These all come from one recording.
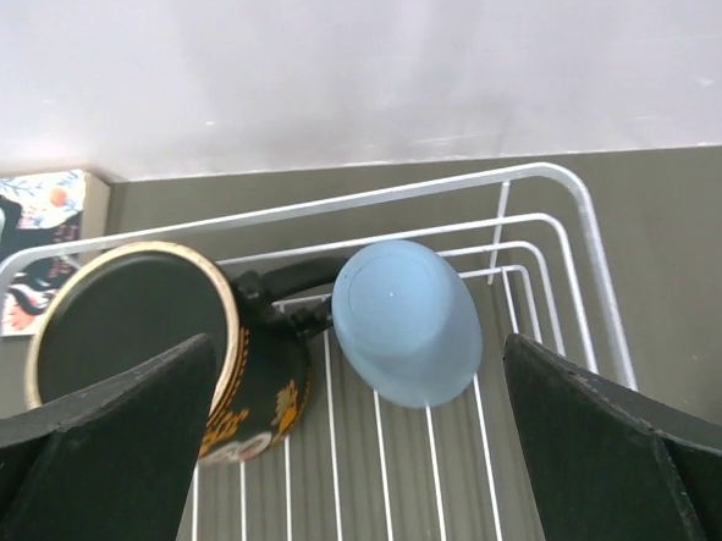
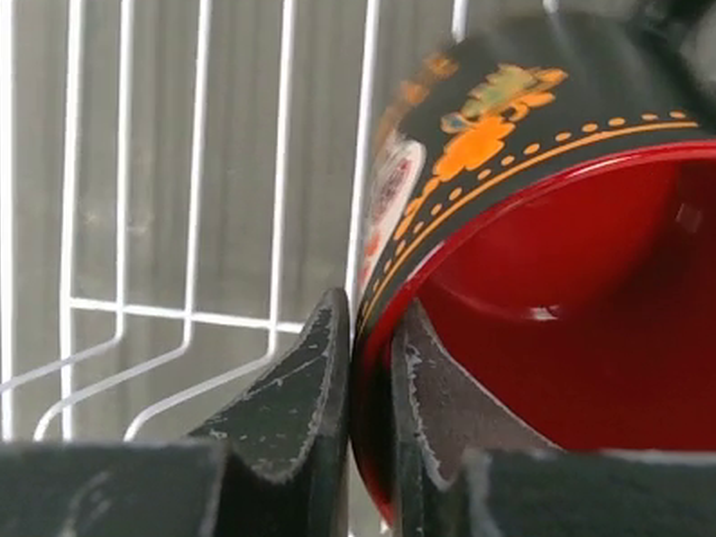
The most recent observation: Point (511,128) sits 118 millimeters from the camera.
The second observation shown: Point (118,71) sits 276 millimeters from the camera.
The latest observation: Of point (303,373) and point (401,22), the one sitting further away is point (401,22).
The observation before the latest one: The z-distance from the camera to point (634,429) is 77 millimeters.
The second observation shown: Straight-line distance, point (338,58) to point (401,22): 27 millimeters.
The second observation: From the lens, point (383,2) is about 249 millimeters away.
